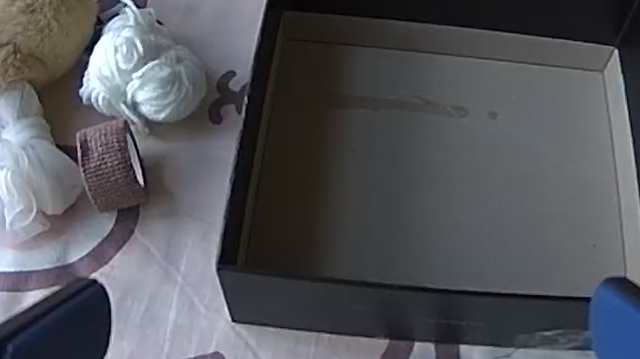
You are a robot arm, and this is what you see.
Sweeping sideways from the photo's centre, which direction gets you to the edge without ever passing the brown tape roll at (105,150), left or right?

Right.

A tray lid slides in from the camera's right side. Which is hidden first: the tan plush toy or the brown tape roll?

The brown tape roll.

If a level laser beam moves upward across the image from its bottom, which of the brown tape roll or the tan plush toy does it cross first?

The brown tape roll.

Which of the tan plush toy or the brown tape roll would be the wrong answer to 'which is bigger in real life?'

The brown tape roll.

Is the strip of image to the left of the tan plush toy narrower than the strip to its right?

Yes.

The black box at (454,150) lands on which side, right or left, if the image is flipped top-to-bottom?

Right.

